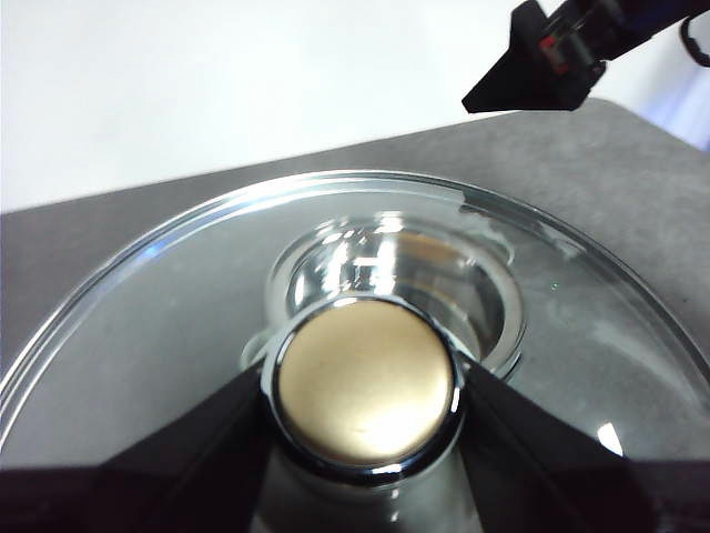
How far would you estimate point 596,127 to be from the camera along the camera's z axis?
1.034m

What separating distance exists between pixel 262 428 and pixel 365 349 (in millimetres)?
30

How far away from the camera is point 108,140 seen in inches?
28.82

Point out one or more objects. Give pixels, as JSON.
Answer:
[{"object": "glass lid", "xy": [166, 310]}]

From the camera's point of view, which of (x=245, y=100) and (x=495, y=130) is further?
(x=495, y=130)

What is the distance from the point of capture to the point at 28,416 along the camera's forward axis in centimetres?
18.9

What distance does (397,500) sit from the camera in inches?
3.94

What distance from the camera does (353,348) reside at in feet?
0.339

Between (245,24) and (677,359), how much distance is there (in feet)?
2.320

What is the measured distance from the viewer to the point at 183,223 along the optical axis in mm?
243

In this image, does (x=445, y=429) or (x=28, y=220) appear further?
(x=28, y=220)

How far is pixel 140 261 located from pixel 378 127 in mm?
766

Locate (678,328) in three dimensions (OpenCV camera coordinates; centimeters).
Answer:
(12.1, 2.3, 19.5)

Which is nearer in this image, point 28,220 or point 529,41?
point 529,41

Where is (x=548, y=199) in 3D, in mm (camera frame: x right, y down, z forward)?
(304, -111, 829)

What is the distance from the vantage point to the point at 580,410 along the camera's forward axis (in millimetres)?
533

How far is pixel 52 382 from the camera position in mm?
202

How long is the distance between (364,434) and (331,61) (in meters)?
0.810
